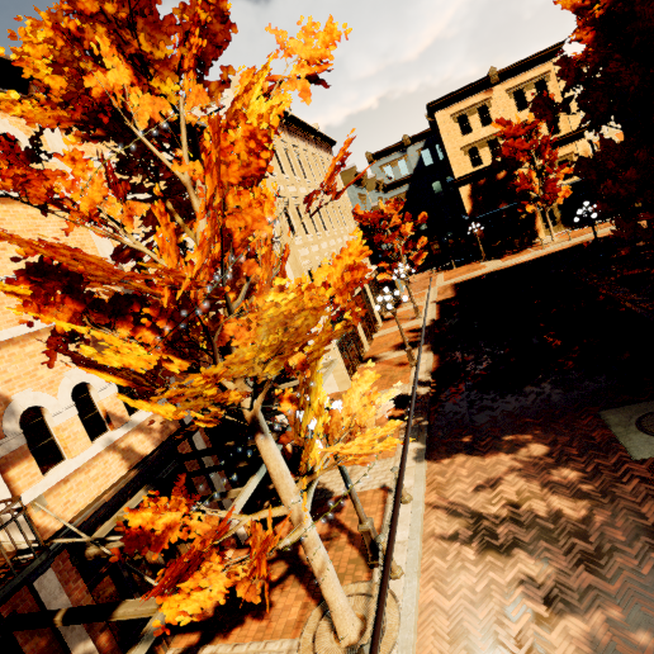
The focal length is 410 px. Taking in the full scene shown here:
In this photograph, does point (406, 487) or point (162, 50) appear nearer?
point (162, 50)

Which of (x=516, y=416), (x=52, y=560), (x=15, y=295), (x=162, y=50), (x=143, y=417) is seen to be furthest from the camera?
(x=516, y=416)

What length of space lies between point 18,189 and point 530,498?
9.78 metres

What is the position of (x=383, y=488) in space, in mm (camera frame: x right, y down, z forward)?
(1462, 4048, 10433)

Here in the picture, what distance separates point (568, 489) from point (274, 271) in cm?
734

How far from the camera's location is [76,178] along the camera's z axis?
5091 mm

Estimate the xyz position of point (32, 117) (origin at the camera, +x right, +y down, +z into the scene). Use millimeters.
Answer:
(-3630, -2613, 5069)

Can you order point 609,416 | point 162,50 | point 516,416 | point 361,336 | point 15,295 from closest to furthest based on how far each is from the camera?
point 15,295
point 162,50
point 609,416
point 516,416
point 361,336

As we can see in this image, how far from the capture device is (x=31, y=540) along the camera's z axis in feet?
19.9

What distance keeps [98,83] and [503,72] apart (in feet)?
126

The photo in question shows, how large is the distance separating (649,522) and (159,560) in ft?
30.1

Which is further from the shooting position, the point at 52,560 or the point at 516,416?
the point at 516,416

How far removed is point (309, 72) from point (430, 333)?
54.9 feet

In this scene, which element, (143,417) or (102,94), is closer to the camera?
(102,94)

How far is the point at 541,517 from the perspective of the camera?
25.5 ft

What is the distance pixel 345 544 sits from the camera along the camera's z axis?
9136 millimetres

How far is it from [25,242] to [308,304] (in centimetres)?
276

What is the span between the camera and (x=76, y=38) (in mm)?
4657

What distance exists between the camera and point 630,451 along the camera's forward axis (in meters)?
8.37

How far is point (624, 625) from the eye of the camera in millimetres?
5587

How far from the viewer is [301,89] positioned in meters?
6.02

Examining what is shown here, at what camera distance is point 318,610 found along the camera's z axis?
7751 millimetres

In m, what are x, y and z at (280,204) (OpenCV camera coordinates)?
(-1.95, -5.35, 17.42)
